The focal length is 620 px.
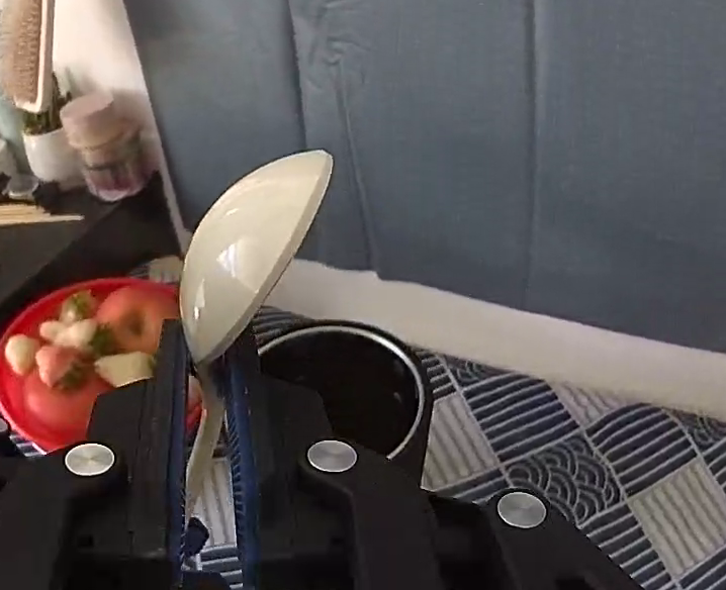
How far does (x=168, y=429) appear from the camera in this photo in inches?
3.49

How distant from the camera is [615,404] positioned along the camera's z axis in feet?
1.55

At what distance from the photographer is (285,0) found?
17.41 inches

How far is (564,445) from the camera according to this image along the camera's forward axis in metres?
0.45

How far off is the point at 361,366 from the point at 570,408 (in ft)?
0.73

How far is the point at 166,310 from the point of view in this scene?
1.480ft

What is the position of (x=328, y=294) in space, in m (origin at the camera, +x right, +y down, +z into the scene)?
(-0.033, -0.001, 0.600)

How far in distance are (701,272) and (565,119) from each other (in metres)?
0.17

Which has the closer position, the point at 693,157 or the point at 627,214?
the point at 693,157

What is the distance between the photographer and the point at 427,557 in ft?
0.23

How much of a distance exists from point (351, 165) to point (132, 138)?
239 mm

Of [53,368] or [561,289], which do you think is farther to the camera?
[561,289]

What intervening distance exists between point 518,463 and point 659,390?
146 mm

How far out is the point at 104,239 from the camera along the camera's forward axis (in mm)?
590

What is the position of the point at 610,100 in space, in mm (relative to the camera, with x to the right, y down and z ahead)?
(176, -122, 391)

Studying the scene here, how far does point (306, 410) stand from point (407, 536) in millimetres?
33

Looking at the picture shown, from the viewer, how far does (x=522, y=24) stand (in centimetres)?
38.1

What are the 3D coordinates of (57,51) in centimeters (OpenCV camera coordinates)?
(-33.0, -26.6, 58.4)

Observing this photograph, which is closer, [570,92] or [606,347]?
[570,92]

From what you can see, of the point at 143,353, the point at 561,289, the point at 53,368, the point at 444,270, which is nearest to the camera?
the point at 53,368

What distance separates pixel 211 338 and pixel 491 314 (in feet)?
1.56

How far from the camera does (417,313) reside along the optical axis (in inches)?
22.46

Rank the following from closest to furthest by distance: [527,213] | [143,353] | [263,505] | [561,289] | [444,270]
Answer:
[263,505] < [143,353] < [527,213] < [561,289] < [444,270]
